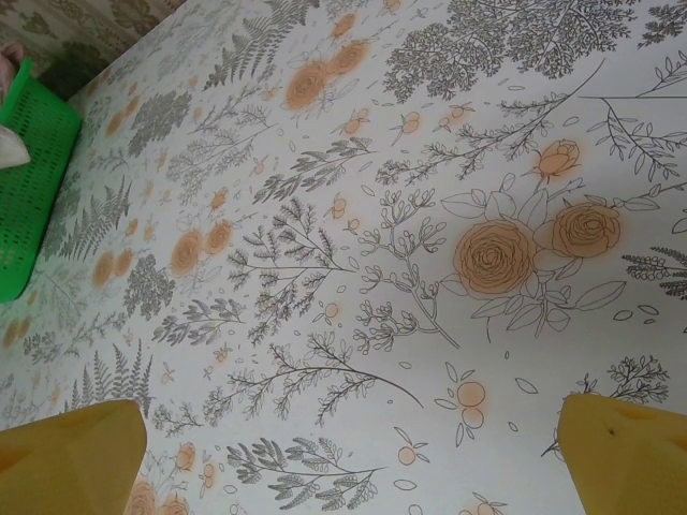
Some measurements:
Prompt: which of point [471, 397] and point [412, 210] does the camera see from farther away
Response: Point [412, 210]

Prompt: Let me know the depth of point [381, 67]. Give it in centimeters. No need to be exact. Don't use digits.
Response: Twenty-nine centimetres

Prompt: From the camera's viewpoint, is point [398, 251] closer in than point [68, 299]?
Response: Yes

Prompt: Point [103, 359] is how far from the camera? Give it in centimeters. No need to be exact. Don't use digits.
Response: Thirty-eight centimetres

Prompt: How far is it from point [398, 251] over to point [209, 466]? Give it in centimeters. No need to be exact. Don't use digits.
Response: Eighteen centimetres

